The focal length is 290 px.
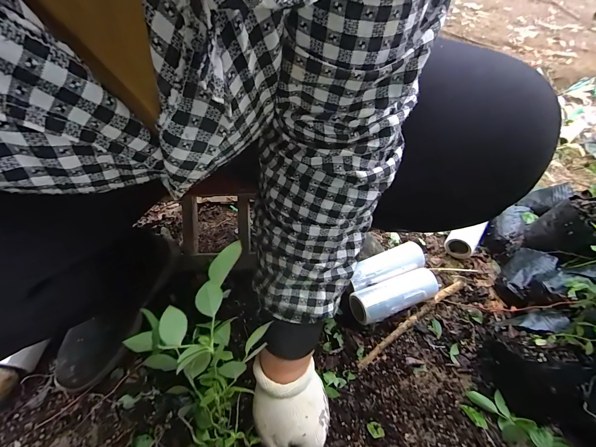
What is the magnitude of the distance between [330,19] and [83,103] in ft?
0.394

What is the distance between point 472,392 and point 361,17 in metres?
0.495

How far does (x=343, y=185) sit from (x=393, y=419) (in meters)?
0.356

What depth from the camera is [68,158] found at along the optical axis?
14.7cm

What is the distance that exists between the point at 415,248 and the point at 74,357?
0.575m

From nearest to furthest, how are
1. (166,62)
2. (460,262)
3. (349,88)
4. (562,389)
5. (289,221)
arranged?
(166,62) < (349,88) < (289,221) < (562,389) < (460,262)

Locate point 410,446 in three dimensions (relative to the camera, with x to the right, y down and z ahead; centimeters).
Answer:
(14.4, 28.4, 37.4)

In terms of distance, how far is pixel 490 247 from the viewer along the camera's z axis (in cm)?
63.7

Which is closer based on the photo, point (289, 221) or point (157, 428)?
point (289, 221)

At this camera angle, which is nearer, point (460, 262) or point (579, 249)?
point (579, 249)

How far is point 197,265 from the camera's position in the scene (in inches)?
20.80

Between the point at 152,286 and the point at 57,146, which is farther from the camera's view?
the point at 152,286

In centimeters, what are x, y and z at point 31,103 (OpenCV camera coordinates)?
(-11.1, -5.0, 12.2)

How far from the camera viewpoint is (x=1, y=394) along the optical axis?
1.273 ft

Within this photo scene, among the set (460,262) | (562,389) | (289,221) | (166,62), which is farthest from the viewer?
(460,262)

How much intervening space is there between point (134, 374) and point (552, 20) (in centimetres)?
239.3

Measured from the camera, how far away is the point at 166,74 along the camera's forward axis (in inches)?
5.08

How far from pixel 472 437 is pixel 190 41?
52.1cm

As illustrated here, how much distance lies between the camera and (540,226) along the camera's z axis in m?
0.545

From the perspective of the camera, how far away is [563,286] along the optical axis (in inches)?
17.59

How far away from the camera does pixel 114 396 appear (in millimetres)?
414

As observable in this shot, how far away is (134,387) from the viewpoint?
0.421 meters

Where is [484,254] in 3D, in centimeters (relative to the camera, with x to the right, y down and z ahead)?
(40.9, 6.7, 64.2)
